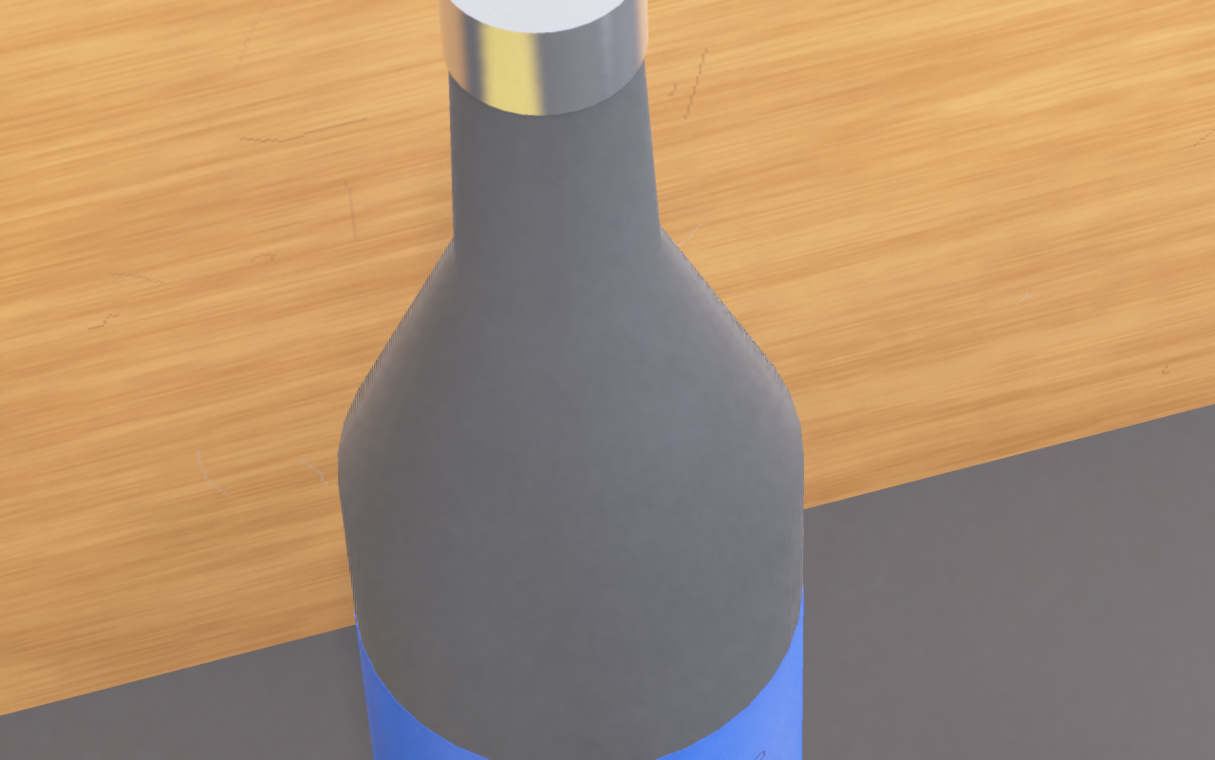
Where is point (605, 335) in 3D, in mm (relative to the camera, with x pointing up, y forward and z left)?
(7, 641, 0)

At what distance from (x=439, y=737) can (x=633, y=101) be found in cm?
13.5

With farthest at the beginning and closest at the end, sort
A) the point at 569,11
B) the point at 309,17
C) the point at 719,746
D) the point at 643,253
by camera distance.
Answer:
the point at 309,17
the point at 719,746
the point at 643,253
the point at 569,11

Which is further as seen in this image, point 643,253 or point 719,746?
point 719,746

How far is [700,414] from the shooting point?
65.7 cm

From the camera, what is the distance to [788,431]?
26.88 inches

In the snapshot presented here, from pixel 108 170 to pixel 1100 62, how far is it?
7.78 inches

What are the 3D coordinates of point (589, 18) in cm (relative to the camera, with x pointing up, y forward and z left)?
(5.0, 59.1, 0.2)

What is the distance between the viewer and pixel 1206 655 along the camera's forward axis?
886mm

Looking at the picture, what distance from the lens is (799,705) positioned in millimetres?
733

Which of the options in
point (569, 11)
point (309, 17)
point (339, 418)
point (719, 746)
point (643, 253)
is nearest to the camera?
point (569, 11)

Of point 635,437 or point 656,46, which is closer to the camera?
point 635,437

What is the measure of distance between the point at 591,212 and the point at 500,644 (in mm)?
82

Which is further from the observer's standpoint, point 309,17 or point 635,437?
point 309,17

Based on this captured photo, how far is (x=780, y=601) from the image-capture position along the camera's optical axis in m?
0.691

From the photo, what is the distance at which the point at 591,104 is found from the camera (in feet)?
1.981

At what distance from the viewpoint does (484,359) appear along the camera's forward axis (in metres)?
0.645

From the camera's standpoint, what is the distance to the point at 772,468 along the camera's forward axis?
675 millimetres

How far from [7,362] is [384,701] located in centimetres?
13.3

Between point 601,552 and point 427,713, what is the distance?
0.055 m

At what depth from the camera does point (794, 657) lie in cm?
71.5

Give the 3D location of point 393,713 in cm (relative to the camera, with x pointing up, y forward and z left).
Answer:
(-5.6, 70.8, 3.6)

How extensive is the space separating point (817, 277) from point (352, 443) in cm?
19.3
